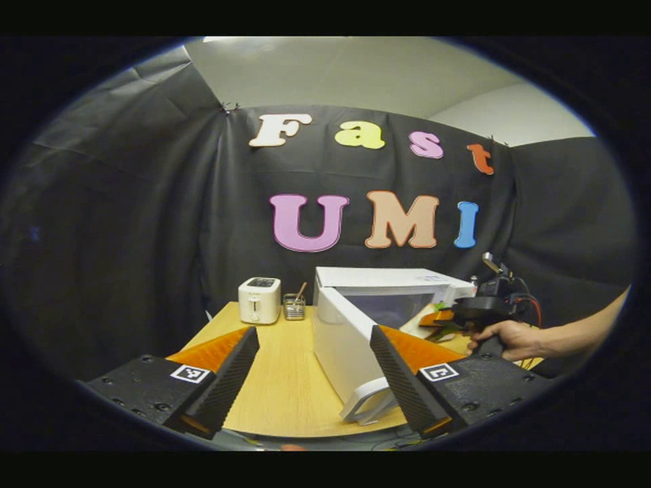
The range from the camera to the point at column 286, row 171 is 811 millimetres.
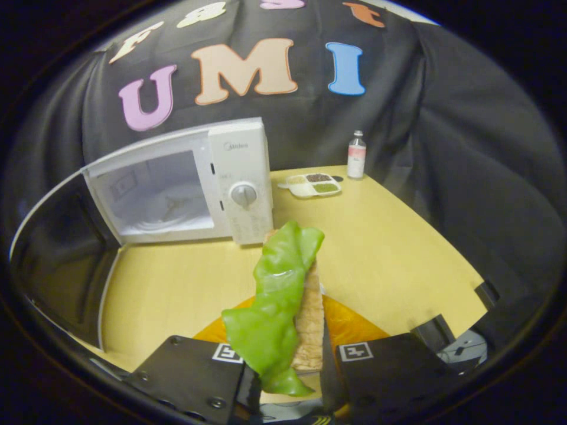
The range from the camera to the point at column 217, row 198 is 340 millimetres.
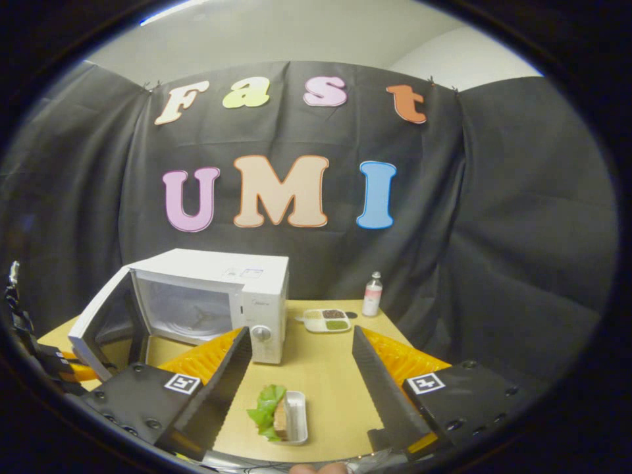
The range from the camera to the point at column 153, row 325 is 433 millimetres.
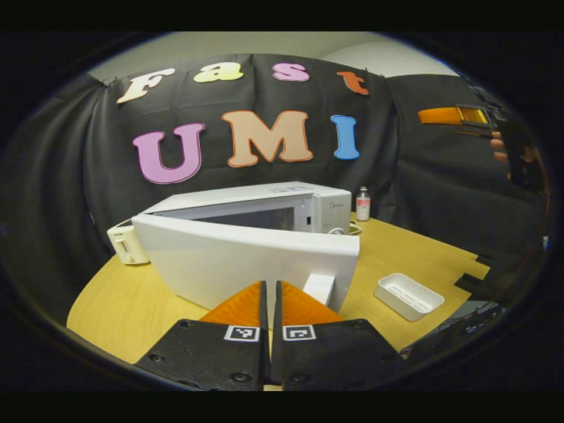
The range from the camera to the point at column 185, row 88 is 504 millimetres.
